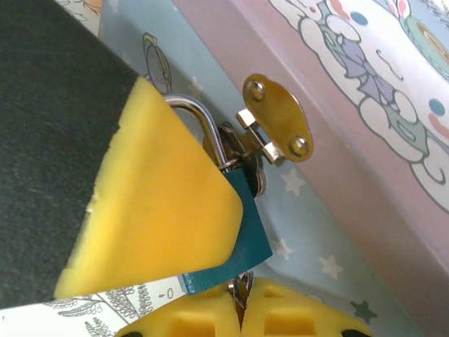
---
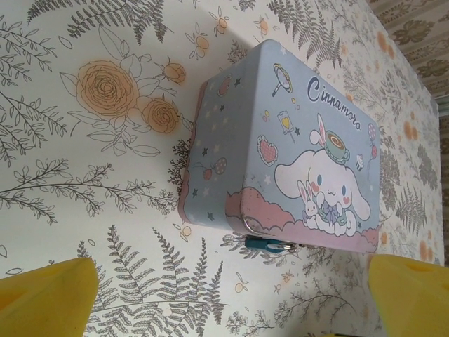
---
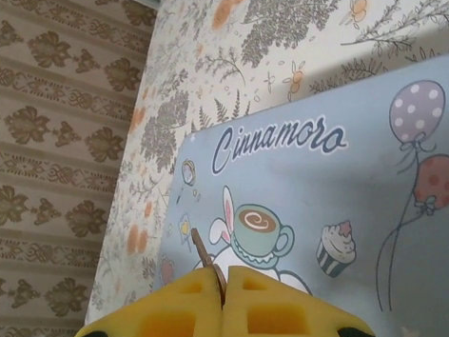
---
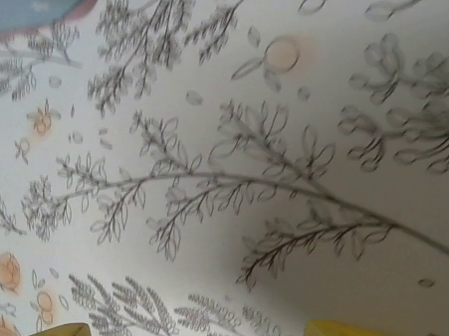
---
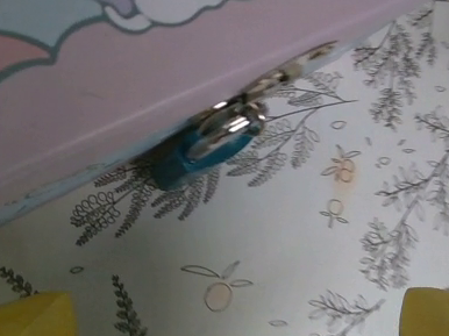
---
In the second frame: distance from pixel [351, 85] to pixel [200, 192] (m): 0.34
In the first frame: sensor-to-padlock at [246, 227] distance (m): 0.08
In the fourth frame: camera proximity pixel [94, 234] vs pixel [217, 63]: pixel [217, 63]
